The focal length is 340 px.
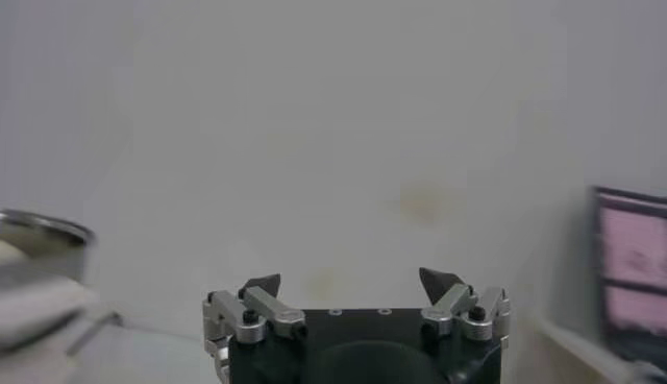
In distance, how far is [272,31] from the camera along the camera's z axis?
25.12 inches

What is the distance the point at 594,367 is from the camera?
1.506 ft

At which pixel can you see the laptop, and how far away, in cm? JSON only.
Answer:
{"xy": [631, 277], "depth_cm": 54.0}

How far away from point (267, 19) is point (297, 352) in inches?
25.53

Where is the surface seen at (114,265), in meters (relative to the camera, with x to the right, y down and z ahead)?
(-0.419, 0.127, 0.643)

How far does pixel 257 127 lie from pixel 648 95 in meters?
0.72

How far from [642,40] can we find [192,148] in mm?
852

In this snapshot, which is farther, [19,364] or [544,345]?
[544,345]

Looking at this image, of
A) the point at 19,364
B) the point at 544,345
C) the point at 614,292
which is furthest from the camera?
the point at 544,345

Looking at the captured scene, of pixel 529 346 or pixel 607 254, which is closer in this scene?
pixel 607 254

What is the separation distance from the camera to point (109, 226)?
0.65m

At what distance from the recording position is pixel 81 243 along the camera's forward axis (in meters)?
0.39

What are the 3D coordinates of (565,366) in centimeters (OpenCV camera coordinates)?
(41.5, 30.4, 61.5)

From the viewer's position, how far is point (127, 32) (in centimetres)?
64.7

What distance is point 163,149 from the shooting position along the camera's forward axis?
25.39 inches

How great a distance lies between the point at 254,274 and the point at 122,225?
27.1 centimetres

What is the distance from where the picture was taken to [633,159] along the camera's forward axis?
623 mm

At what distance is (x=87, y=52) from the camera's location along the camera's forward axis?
2.124 feet
